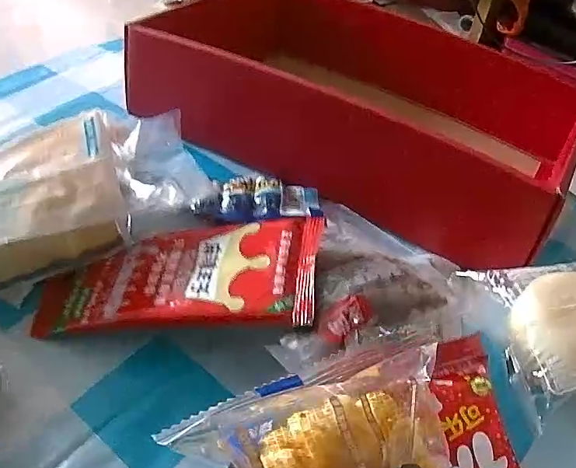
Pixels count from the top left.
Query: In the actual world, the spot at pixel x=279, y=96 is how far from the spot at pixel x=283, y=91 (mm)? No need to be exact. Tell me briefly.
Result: Best guess: 5 millimeters.
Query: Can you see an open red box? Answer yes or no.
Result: yes
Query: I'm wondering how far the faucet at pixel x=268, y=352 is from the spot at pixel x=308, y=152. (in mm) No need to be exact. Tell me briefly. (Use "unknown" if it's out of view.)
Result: unknown
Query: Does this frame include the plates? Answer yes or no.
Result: no
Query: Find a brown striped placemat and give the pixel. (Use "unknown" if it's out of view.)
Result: unknown
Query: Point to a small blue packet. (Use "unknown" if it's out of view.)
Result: x=260, y=198
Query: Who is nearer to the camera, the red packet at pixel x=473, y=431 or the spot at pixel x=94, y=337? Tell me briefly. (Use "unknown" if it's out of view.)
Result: Should be the red packet at pixel x=473, y=431.
